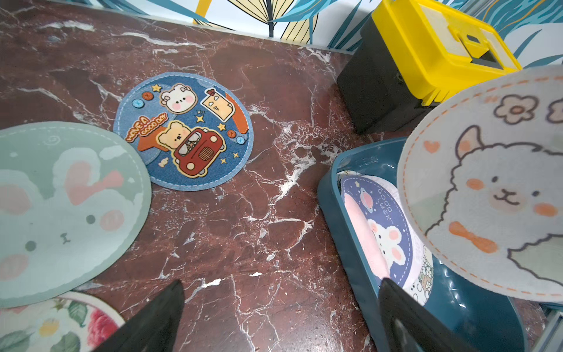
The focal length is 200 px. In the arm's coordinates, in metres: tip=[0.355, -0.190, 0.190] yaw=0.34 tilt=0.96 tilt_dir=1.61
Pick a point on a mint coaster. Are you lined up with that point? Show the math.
Mint coaster: pixel (66, 210)
Where the gripper would land if lowered straight down: (224, 277)
Offset right in the picture ≈ -0.168 m
Offset up in the picture ≈ 0.061 m
Picture right, in the arm's axes = (cos(yaw), sin(yaw)) = (cos(0.34), sin(0.34)) = (0.943, 0.333)
Picture up, in the arm's axes = (-sin(yaw), cos(yaw)) = (-0.333, 0.943)
Move = offset right × picture right + offset up × picture up = -0.168 × (0.943, 0.333) + 0.061 × (-0.333, 0.943) = (-0.179, 0.002) m
Target = tip + move = (0.355, -0.190) + (-0.179, 0.002) = (0.176, -0.188) m
Length of the move = √((-0.179)² + 0.002²) = 0.179 m
Lined up (within 0.02 m)? 0.179 ≥ 0.02, so no
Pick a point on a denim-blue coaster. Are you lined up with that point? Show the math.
Denim-blue coaster: pixel (182, 131)
Where the gripper would land if lowered straight down: (224, 277)
Offset right in the picture ≈ -0.080 m
Offset up in the picture ≈ 0.177 m
Picture right, in the arm's axes = (cos(yaw), sin(yaw)) = (cos(0.34), sin(0.34)) = (0.943, 0.333)
Picture up, in the arm's axes = (-sin(yaw), cos(yaw)) = (-0.333, 0.943)
Move = offset right × picture right + offset up × picture up = -0.080 × (0.943, 0.333) + 0.177 × (-0.333, 0.943) = (-0.134, 0.140) m
Target = tip + move = (0.355, -0.190) + (-0.134, 0.140) = (0.221, -0.050) m
Length of the move = √((-0.134)² + 0.140²) = 0.194 m
Lined up (within 0.02 m)? 0.194 ≥ 0.02, so no
